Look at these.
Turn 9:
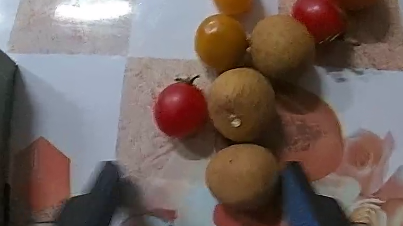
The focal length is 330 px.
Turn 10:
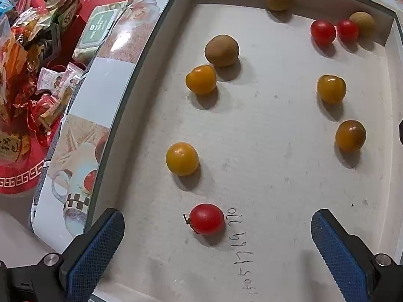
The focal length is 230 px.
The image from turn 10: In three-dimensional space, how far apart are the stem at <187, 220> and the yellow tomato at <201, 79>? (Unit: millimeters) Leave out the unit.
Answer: 94
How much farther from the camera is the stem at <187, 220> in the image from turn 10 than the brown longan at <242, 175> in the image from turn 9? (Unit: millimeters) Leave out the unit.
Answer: 32
